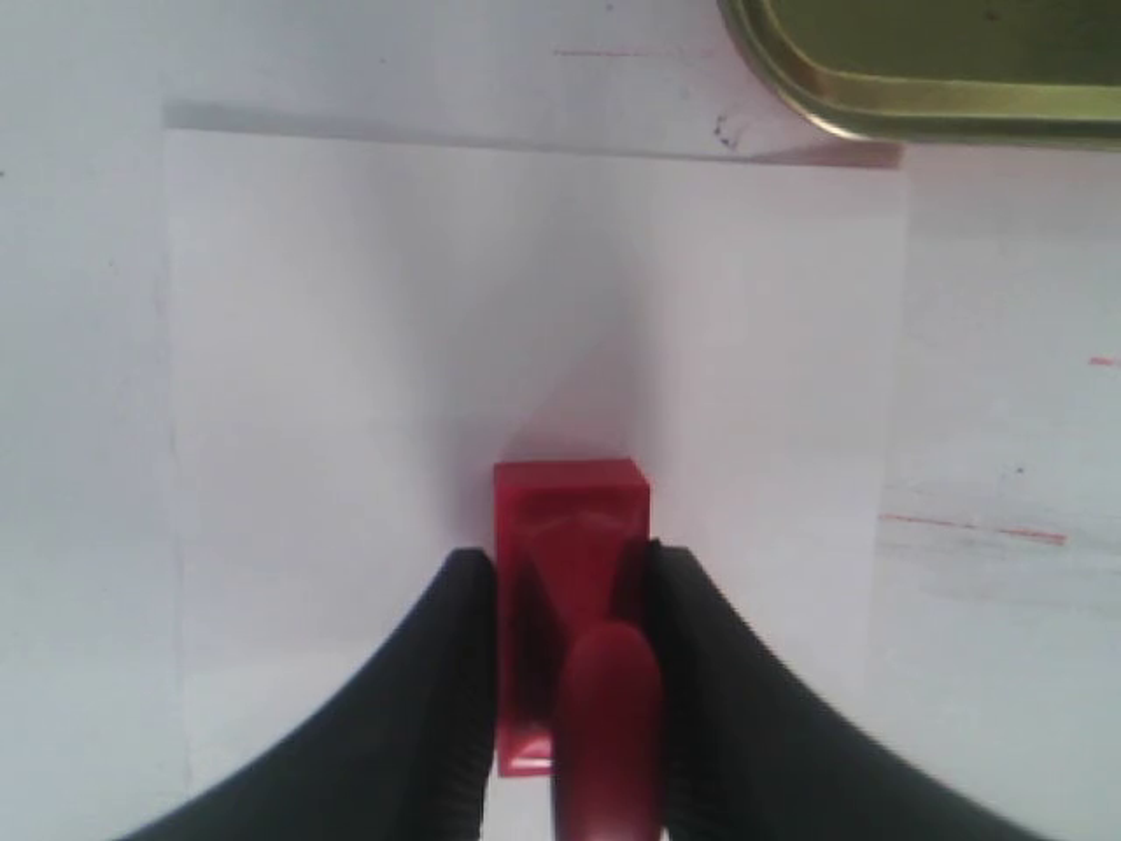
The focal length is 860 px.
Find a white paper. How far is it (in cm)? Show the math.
Position in the image: (403, 316)
Endpoints: (180, 459), (884, 444)
Apparent size = √((884 − 180)² + (459 − 444)²) = 704 px
Actual size ≈ 10.8 cm
Distance from the camera = focal length × actual size ÷ apparent size = 860 × 10.8 ÷ 704 = 13.2 cm
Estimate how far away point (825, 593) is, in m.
0.14
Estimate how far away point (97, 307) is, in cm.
12.1
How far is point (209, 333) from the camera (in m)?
0.12
